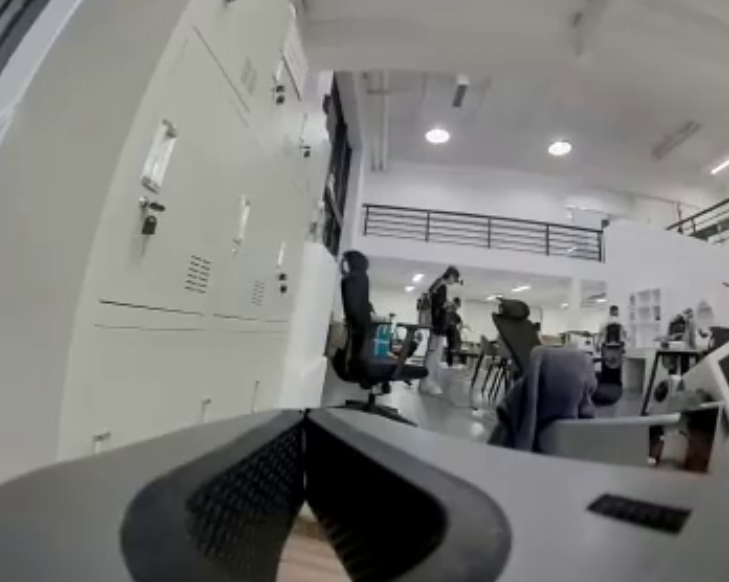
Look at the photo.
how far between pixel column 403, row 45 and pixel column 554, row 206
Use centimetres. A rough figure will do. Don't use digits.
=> Six hundred one centimetres
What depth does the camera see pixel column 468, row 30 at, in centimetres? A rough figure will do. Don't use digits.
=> One hundred seventy-two centimetres
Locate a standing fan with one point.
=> Not in this picture
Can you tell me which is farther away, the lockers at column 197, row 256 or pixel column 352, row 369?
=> Pixel column 352, row 369
